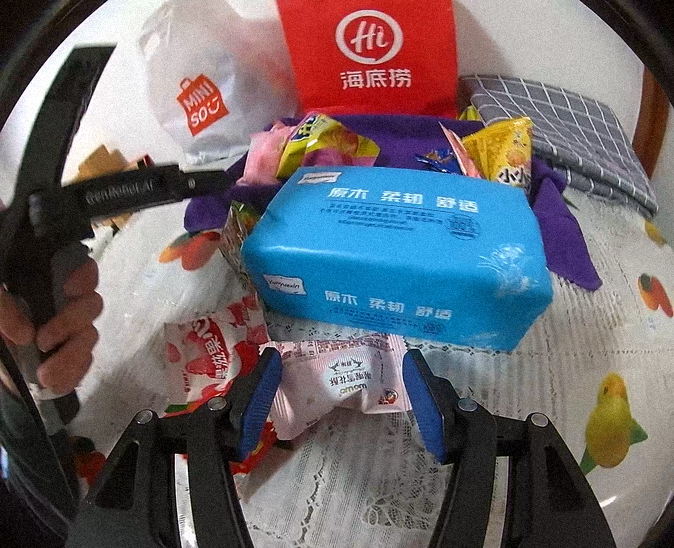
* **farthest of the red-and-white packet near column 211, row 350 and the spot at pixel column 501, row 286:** The red-and-white packet near column 211, row 350
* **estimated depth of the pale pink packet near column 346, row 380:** 0.111 meters
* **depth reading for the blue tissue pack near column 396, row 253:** 0.105 meters
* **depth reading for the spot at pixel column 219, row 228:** 0.240 meters
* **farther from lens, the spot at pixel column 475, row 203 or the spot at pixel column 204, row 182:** The spot at pixel column 204, row 182
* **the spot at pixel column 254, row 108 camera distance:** 0.308 meters
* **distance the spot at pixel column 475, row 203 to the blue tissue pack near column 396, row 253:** 0.055 meters
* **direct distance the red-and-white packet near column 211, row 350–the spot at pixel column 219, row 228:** 0.153 meters
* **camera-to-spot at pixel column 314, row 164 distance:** 0.213 meters
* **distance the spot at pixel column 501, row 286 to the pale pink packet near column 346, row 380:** 0.078 meters
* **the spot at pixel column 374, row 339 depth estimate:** 0.138 meters
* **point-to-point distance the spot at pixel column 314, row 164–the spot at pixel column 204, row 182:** 0.106 meters
